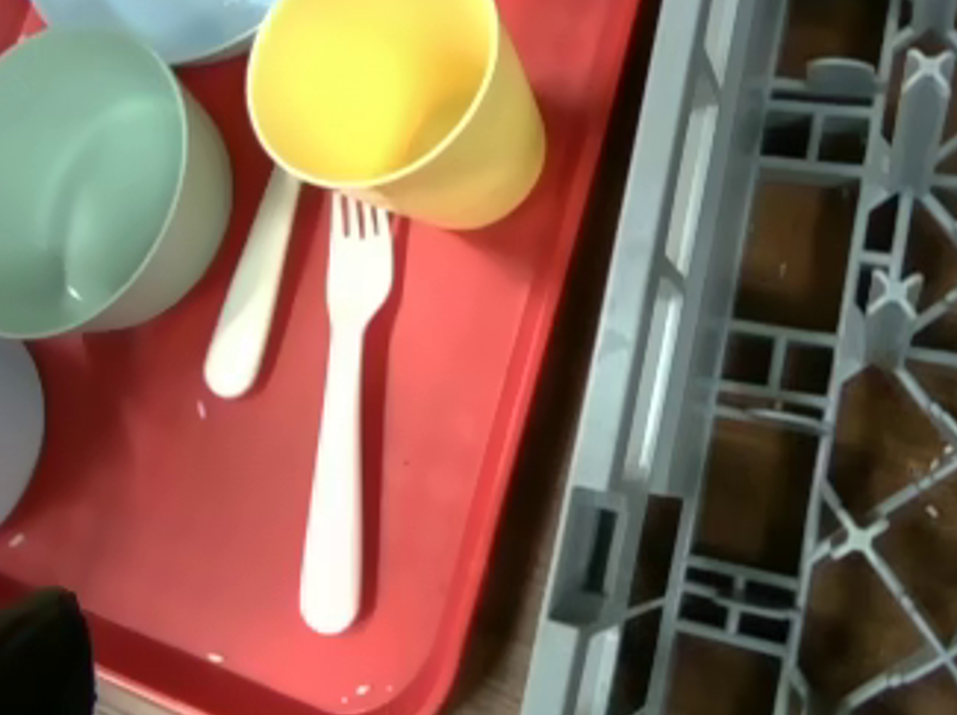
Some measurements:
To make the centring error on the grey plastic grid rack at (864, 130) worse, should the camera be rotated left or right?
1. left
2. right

1

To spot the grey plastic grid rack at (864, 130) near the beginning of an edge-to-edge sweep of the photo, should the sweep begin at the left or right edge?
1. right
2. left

1

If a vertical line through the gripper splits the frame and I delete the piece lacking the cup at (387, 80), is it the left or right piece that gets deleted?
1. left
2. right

2

